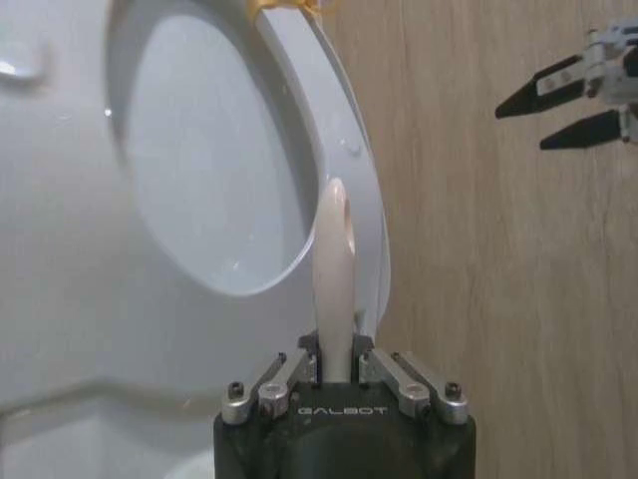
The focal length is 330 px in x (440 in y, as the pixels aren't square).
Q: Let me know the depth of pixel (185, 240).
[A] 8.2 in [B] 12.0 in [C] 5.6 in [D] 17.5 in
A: [B]
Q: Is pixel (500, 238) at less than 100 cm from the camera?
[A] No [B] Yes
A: [B]
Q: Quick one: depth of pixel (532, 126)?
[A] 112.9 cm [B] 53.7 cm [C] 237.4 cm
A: [B]
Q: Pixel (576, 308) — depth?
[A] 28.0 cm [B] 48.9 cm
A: [B]
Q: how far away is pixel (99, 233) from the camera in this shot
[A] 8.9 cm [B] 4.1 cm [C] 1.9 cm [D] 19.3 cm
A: [D]
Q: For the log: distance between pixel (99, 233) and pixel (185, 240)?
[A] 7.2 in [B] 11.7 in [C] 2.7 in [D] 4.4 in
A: [D]
